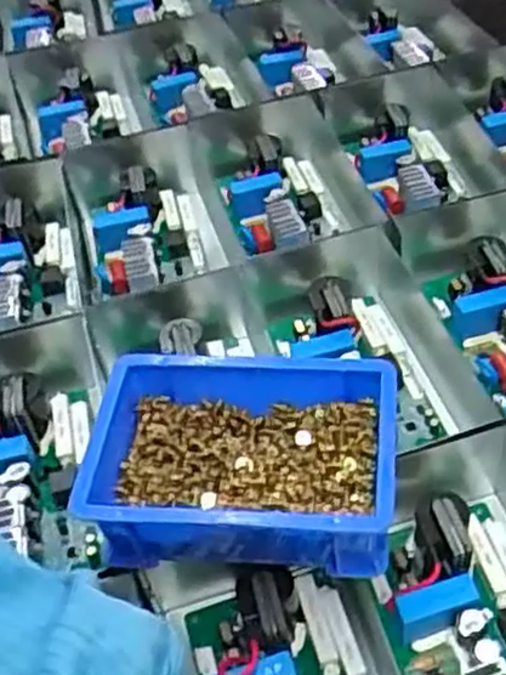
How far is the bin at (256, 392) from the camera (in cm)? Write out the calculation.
Endpoints: (74, 481), (396, 481)
Real size ≈ 16.2 cm
Size in the image = 396 - 74 = 322 px
Focal length ≈ 830 px
Depth = focal length × real size / size in the image = 830 × 16.2 / 322 = 41.8 cm
